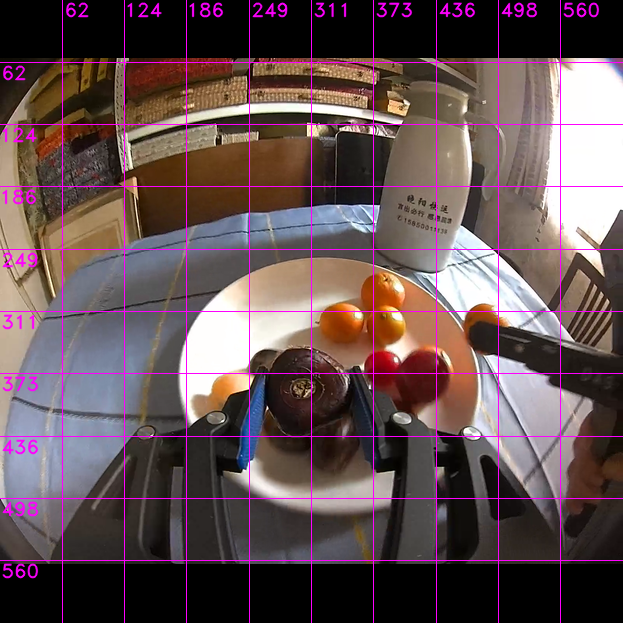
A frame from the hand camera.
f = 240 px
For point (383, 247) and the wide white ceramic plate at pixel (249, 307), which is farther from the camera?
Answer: Point (383, 247).
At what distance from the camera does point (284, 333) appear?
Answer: 234 mm.
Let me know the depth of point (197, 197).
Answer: 846 mm.
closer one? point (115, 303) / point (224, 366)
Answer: Point (224, 366).
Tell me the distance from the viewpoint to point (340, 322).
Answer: 208 mm.
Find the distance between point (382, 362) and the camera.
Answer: 179 mm.
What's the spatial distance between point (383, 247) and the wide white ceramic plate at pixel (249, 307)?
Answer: 240 mm.
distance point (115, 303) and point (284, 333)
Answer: 265 mm.
